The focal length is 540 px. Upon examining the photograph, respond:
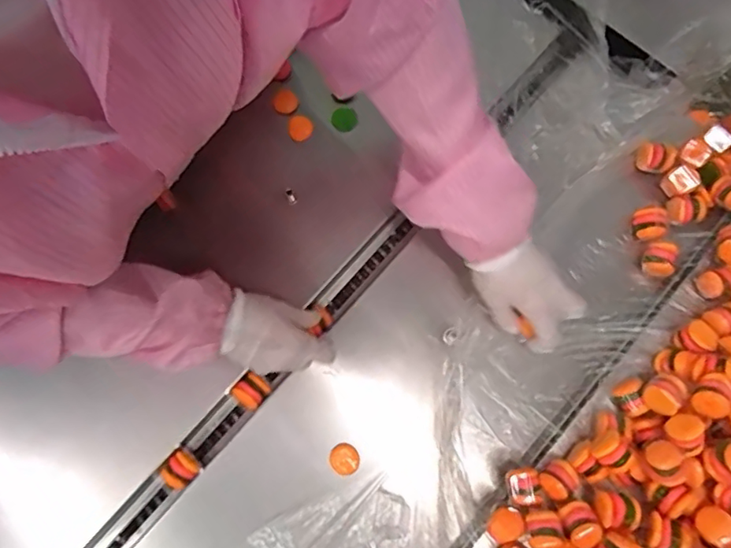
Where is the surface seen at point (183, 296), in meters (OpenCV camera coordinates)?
(-0.150, 0.018, 0.446)

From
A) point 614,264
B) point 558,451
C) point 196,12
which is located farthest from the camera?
point 614,264

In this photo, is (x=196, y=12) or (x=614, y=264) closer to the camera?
(x=196, y=12)

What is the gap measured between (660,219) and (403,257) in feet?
0.87

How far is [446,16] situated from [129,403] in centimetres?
99.1

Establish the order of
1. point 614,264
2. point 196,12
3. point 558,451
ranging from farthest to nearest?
1. point 614,264
2. point 558,451
3. point 196,12

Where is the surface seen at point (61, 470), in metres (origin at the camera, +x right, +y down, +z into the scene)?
(-0.524, 0.339, 0.935)

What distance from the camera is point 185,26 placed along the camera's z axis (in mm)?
287

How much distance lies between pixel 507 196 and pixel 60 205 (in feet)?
1.04

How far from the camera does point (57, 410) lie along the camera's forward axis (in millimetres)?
1002

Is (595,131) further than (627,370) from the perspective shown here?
Yes

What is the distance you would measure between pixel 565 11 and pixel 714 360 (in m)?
0.40

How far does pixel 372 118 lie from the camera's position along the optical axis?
0.62 meters

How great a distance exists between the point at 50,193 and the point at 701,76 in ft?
2.10

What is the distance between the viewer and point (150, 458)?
41.32 inches

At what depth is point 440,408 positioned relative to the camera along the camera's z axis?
0.54 m

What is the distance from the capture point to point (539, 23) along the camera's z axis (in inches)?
24.70

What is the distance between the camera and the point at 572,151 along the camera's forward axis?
59.1 cm

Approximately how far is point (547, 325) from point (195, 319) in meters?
0.30

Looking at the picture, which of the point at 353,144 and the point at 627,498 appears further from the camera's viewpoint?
the point at 353,144

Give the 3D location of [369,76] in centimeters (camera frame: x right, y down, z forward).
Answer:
(0.3, -14.7, 40.5)

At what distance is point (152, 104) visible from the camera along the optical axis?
292 millimetres

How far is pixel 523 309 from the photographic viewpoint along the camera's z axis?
1.595 ft
